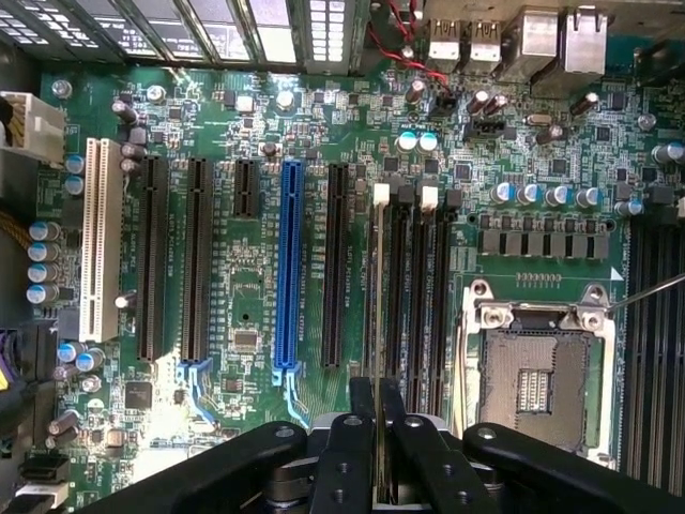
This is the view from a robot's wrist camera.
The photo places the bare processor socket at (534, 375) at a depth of 19 cm.
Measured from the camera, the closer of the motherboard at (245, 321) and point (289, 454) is point (289, 454).
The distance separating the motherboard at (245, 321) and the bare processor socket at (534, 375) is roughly 14 cm.
